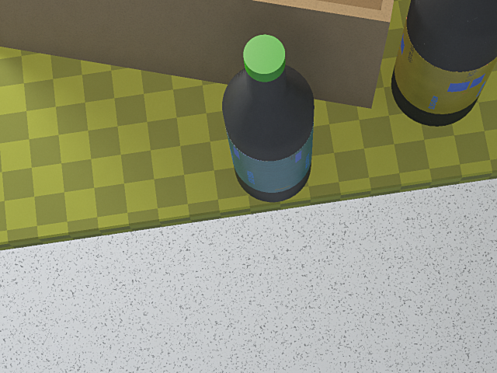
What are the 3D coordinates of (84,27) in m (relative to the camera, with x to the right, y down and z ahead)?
(-0.153, -0.148, 1.010)

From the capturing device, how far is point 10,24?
1.041 m

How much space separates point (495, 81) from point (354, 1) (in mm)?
164

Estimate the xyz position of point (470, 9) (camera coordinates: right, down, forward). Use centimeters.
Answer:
(16.9, -13.5, 82.6)

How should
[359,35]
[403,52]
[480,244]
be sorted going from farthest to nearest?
[480,244] > [403,52] > [359,35]

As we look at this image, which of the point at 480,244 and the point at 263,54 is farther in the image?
the point at 480,244

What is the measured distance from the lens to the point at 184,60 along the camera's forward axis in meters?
1.045

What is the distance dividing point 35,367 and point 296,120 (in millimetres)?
1238

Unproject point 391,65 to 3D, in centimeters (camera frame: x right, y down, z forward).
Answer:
(14.4, -12.2, 108.8)

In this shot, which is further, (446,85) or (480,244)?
(480,244)

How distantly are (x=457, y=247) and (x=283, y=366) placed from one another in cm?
38.5

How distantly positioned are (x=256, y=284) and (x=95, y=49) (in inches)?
38.81

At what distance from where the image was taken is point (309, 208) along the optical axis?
2014 millimetres

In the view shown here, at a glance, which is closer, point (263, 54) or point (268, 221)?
point (263, 54)

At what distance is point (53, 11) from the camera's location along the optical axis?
984 mm

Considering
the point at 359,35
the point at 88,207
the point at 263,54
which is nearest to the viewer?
the point at 263,54

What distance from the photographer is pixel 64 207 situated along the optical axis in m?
1.067

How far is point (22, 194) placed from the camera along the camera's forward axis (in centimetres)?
107.2

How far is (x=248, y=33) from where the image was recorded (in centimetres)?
94.5

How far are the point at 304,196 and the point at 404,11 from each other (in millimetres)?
220

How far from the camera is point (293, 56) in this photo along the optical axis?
0.979 meters

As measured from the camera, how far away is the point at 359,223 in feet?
6.571

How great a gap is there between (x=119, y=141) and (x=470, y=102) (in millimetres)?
347
